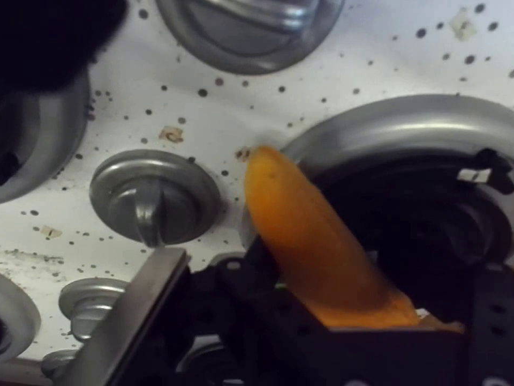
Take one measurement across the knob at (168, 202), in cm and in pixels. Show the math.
Real span: about 5.4 cm
Endpoints: (95, 172), (214, 222)
Span in pixels = sqrt((214 - 95)^2 + (222 - 172)^2) = 129 px
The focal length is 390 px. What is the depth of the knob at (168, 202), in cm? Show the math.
Distance from the camera = focal length * real span / span in pixels = 390 * 5.4 / 129 = 16.3 cm
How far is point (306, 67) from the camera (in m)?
0.133
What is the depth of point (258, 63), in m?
0.130
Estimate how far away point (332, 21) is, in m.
0.122
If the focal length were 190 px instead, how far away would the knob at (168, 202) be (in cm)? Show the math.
Distance from the camera = focal length * real span / span in pixels = 190 * 5.4 / 129 = 8.0 cm
